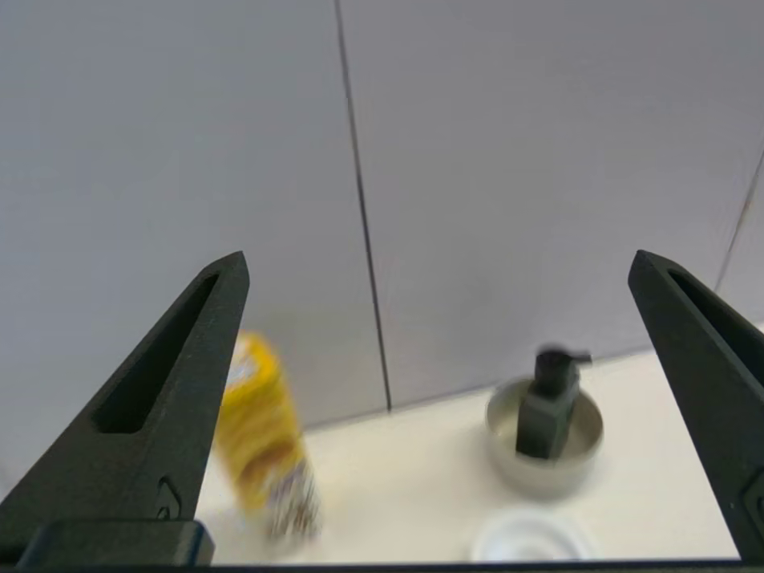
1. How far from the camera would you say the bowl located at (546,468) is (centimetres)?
Maybe 48.4 centimetres.
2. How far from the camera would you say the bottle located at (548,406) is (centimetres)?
Maybe 46.0 centimetres.
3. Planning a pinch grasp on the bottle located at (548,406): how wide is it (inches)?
It measures about 1.9 inches.
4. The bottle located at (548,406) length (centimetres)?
It comes to about 11.2 centimetres.
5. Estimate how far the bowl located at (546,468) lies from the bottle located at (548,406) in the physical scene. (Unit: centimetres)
Estimated: 6.8 centimetres.
